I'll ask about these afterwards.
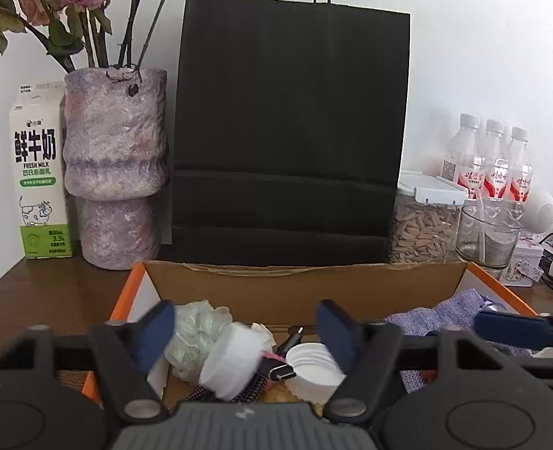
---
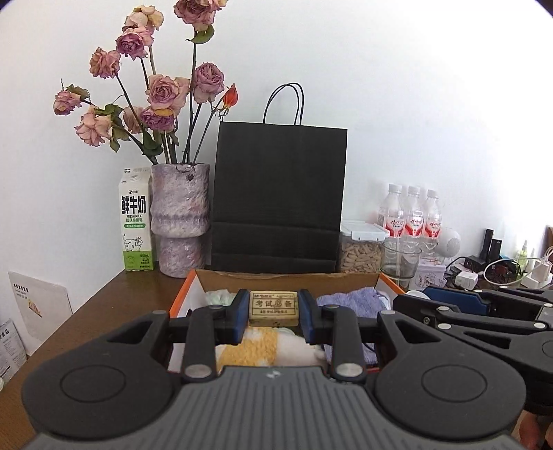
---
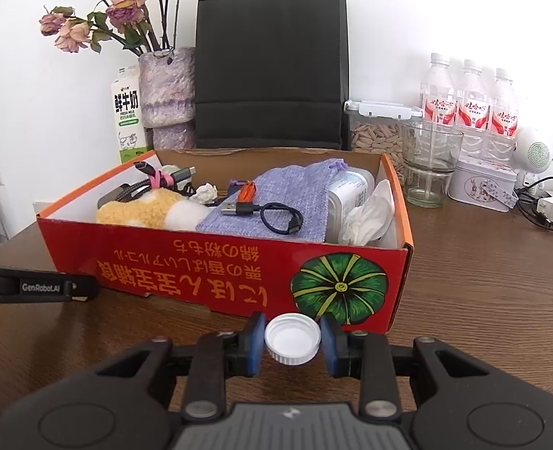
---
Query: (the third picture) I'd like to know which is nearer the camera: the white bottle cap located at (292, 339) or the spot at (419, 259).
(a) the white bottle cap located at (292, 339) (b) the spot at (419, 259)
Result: a
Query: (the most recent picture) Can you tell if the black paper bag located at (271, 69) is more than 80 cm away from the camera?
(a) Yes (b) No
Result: b
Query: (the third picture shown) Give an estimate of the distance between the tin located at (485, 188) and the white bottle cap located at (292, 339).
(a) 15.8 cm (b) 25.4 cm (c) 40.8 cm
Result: c
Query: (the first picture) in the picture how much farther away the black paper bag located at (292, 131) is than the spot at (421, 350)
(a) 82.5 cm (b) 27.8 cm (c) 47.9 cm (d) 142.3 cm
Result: b
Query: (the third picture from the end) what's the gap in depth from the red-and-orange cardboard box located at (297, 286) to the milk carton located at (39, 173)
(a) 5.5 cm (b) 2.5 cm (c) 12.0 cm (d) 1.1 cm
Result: a
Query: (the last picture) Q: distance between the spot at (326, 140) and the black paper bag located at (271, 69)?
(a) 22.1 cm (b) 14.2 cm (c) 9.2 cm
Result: b
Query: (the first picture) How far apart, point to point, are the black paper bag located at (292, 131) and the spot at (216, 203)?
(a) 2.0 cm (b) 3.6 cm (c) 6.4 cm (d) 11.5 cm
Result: d
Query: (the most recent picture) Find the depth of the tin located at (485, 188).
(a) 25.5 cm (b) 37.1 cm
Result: b
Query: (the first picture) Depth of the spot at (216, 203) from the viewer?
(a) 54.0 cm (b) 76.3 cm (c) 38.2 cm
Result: c
